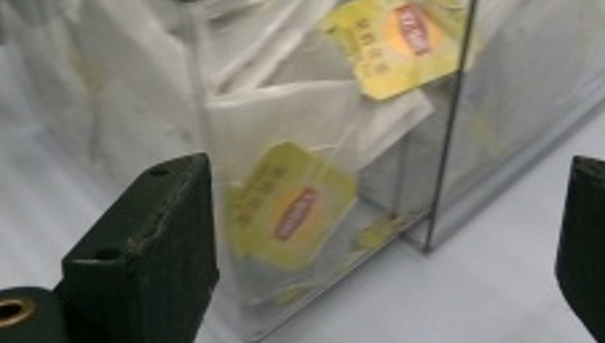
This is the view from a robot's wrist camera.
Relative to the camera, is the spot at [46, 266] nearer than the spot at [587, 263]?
No.
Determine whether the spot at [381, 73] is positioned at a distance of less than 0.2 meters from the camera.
Yes.
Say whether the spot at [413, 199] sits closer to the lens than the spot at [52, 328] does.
No.
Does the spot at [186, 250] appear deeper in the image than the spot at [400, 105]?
No.
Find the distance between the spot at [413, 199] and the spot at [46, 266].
0.115 meters.
